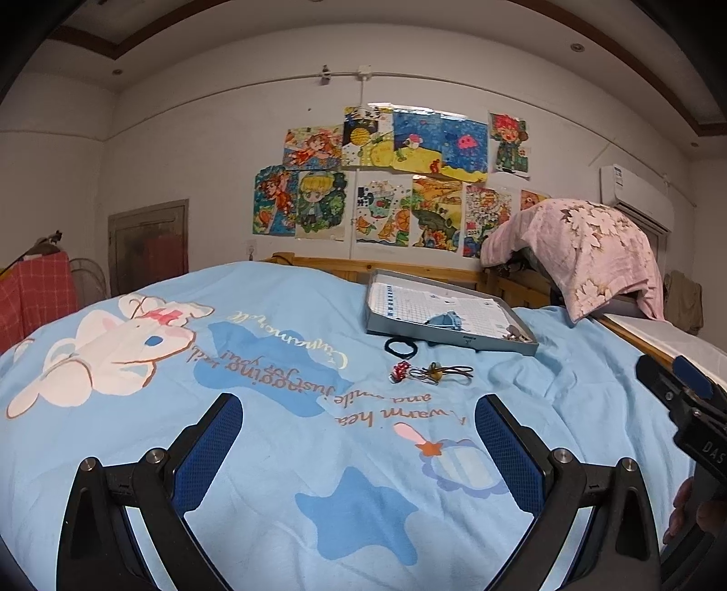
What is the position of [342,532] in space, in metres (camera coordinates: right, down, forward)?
(-0.011, 0.135, 0.138)

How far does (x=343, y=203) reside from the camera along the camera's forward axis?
1.304m

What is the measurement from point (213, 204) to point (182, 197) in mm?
263

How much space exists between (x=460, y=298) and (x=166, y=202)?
177.2cm

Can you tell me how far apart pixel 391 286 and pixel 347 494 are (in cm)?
56.5

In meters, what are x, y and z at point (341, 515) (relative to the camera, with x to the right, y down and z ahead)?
(-0.012, 0.130, 0.150)

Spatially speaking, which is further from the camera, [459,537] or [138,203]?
[138,203]

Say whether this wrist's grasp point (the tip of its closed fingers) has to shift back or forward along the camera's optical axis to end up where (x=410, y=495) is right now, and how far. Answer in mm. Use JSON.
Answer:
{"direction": "forward", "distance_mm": 35}

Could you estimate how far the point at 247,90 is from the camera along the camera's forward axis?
114.1cm

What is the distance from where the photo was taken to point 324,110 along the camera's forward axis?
3.824 feet

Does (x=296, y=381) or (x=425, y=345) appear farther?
(x=425, y=345)

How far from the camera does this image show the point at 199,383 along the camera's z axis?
251 millimetres

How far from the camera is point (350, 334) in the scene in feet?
1.520

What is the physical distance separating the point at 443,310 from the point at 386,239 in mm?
824

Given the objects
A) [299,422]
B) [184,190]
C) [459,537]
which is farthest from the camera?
[184,190]

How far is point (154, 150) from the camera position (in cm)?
126.8

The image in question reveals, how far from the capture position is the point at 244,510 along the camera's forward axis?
146mm

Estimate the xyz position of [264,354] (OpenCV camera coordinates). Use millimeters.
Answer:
(-122, 48, 344)

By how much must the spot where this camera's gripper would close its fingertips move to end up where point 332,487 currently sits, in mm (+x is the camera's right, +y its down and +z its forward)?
(-19, 87, 44)

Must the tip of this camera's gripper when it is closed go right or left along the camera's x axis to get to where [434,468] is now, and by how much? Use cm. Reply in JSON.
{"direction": "right", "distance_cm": 5.9}

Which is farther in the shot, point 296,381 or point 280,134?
point 280,134

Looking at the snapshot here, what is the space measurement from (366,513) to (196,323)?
32.9cm

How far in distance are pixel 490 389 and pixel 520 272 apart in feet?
2.883

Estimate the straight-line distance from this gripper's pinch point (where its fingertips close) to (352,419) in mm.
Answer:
160

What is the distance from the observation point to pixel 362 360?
16.01 inches

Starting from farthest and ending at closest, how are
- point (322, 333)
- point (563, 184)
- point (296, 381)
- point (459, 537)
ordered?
point (563, 184), point (322, 333), point (296, 381), point (459, 537)

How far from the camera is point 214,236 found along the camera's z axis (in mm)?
1406
